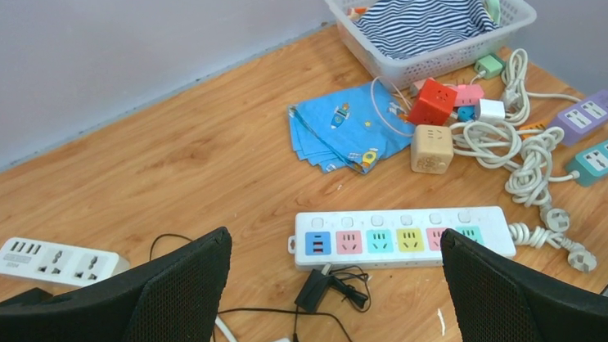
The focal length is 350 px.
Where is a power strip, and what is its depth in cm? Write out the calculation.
Location: (31, 259)
Edges: (56, 283), (62, 244)
Apparent size = √((62 - 56)² + (283 - 244)²) = 39 px
Real size ≈ 5.1 cm
Distance from the camera = focal length × real size / apparent size = 350 × 5.1 / 39 = 45.8 cm
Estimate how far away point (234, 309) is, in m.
0.443
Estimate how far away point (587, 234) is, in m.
0.528
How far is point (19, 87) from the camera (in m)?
0.523
